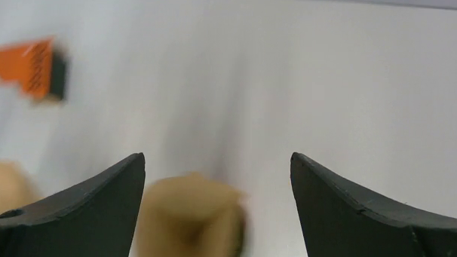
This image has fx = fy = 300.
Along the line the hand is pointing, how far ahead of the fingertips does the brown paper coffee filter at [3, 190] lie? Along the tool axis, the brown paper coffee filter at [3, 190] sits beyond the tool tip by 0.06m.
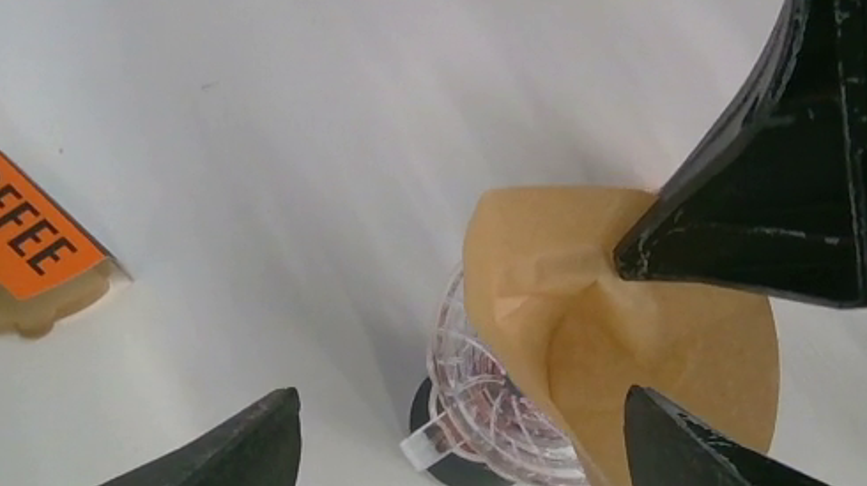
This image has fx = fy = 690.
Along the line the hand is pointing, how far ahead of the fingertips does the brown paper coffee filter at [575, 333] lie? Along the tool axis, the brown paper coffee filter at [575, 333] sits beyond the tool tip by 0.08m.
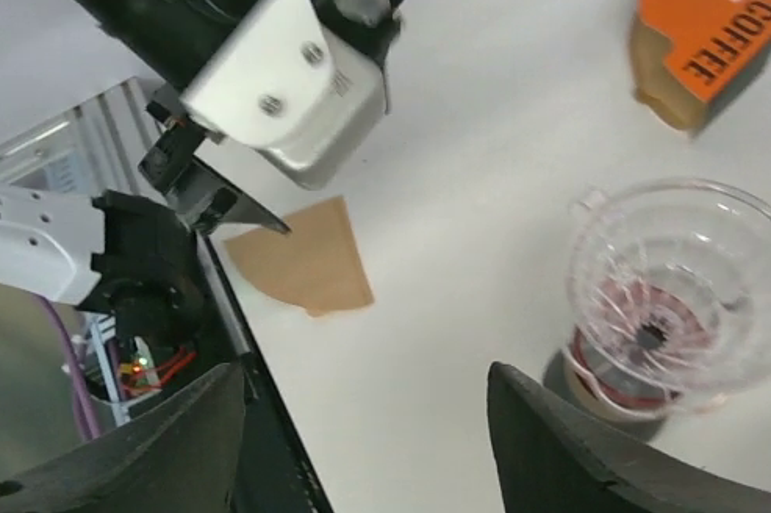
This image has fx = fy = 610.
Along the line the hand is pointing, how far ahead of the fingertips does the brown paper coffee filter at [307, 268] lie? Along the tool axis, the brown paper coffee filter at [307, 268] sits beyond the tool tip by 0.29m.
